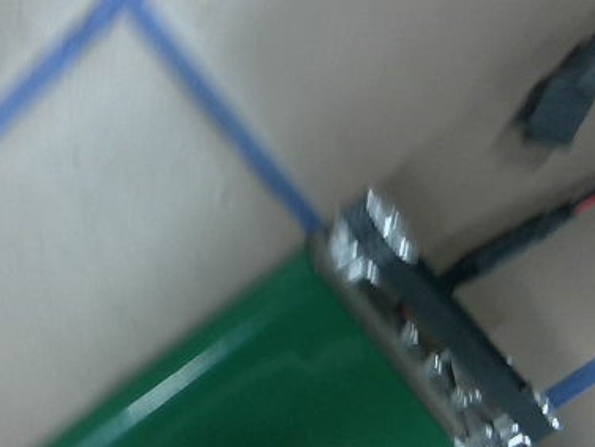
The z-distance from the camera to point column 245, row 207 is 30 centimeters.
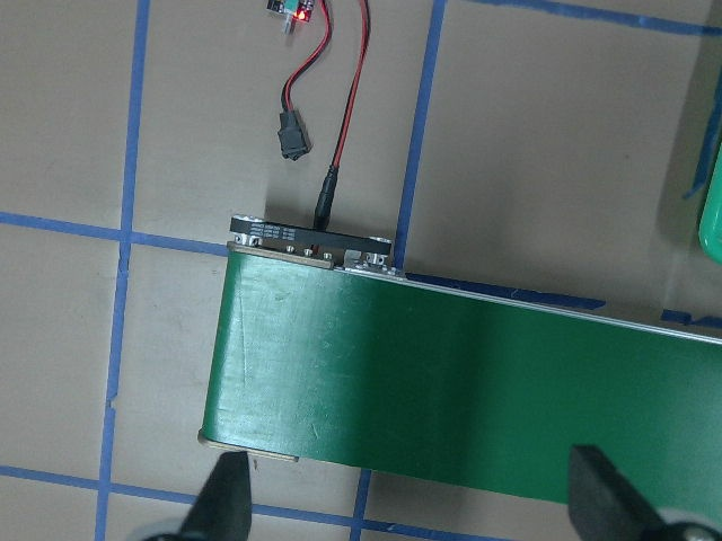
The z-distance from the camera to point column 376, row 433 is 40 centimeters.
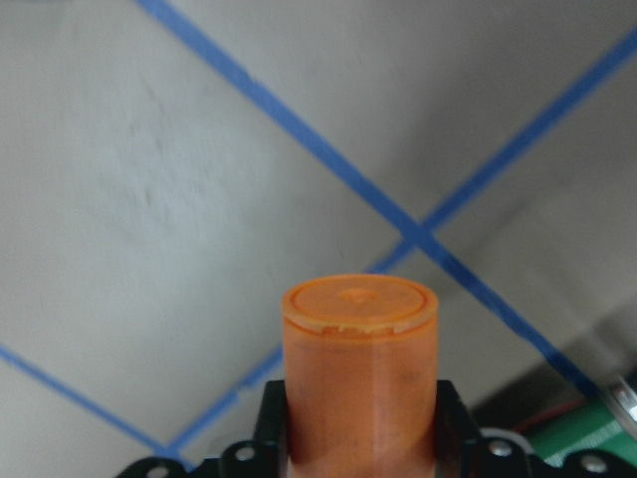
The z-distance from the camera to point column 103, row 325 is 28 centimeters.
